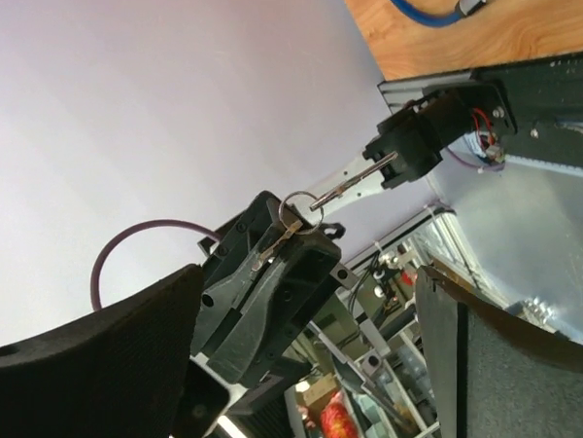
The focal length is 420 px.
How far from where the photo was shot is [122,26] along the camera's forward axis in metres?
0.758

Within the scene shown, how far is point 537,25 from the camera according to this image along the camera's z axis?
1.178 ft

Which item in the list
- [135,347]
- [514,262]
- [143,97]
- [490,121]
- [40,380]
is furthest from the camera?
[143,97]

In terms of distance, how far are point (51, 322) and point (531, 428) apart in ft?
3.252

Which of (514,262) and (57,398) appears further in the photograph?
(514,262)

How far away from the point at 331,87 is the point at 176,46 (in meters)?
0.298

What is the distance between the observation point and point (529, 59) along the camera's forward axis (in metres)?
0.398

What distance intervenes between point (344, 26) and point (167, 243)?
54.9cm

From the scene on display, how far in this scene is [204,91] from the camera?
803 mm

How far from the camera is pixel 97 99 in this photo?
0.784 m

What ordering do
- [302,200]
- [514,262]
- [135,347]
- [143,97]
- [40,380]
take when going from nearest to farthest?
1. [40,380]
2. [135,347]
3. [302,200]
4. [514,262]
5. [143,97]

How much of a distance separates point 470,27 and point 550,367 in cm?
48.6

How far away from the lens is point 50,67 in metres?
0.762

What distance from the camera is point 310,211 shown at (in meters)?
0.584

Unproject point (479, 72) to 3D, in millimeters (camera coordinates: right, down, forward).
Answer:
(229, -178, 489)

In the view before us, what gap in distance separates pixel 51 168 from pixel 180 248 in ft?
0.892

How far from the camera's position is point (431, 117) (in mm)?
533

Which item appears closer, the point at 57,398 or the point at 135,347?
the point at 57,398

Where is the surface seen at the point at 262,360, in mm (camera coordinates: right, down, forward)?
(-17, 84, 251)

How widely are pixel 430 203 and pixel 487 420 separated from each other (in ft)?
2.911

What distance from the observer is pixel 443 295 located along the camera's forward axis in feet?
0.360

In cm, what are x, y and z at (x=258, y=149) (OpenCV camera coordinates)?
(-6.3, -13.9, 84.4)

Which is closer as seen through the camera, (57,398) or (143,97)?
(57,398)
